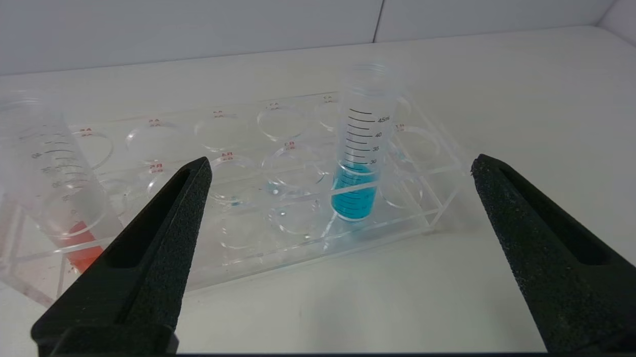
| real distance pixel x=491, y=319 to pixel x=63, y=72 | 17.3 inches |
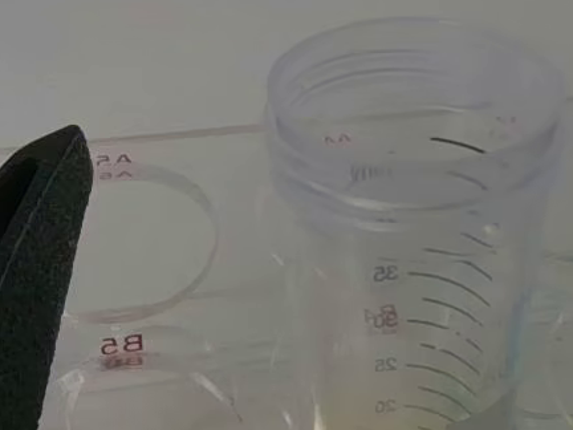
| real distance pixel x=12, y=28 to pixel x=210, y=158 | 4.6 inches |
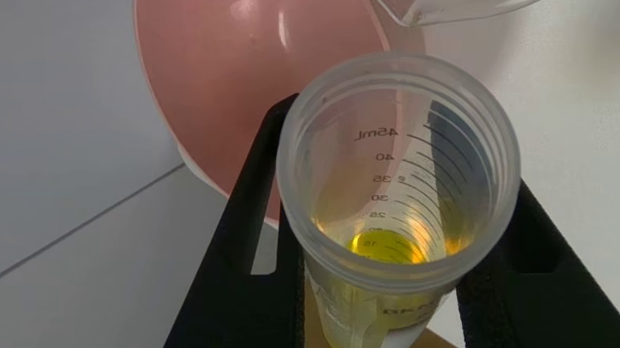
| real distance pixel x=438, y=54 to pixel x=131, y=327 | 15.5 inches |
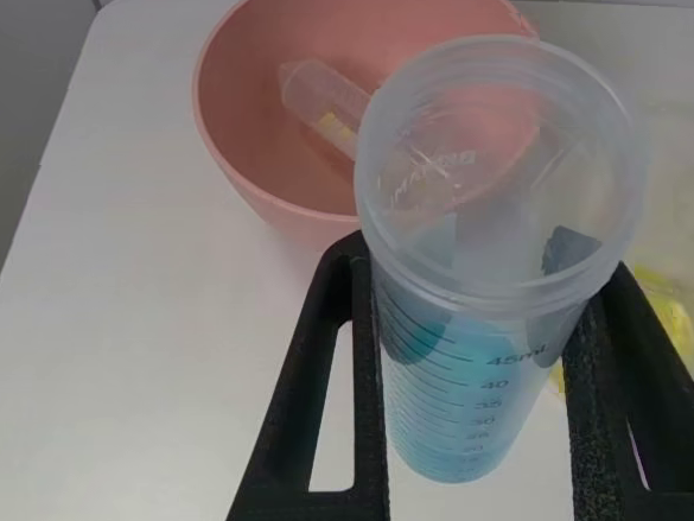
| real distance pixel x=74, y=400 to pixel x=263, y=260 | 4.2 inches |
